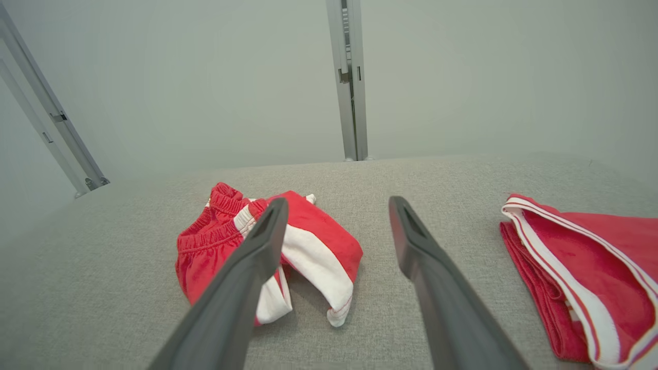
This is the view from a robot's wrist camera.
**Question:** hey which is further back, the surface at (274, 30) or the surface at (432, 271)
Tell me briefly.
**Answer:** The surface at (274, 30).

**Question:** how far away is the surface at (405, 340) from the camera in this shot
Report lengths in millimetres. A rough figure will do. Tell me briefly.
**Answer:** 197 millimetres, roughly.

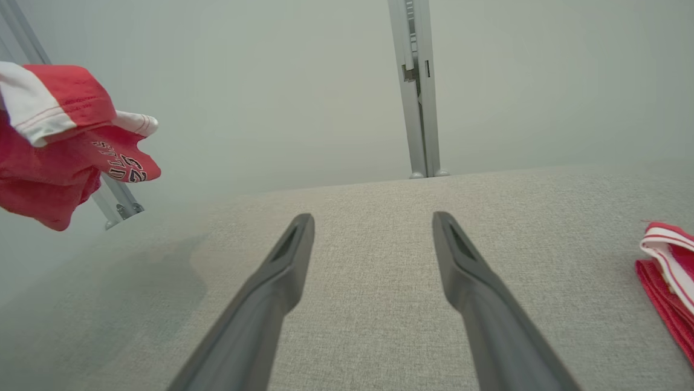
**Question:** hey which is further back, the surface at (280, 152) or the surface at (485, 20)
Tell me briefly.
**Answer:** The surface at (280, 152).

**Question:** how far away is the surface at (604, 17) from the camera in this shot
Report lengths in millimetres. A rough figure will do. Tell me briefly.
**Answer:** 510 millimetres, roughly.

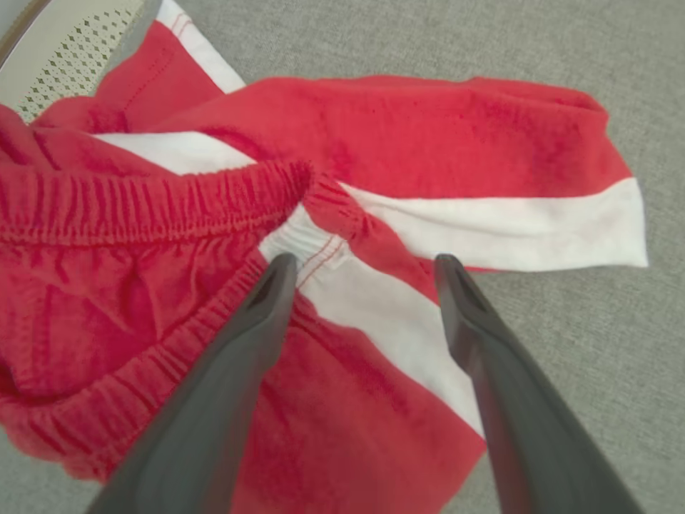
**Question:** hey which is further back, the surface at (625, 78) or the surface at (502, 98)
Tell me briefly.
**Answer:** The surface at (625, 78).

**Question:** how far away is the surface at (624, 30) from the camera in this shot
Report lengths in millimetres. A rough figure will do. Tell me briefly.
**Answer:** 141 millimetres, roughly.

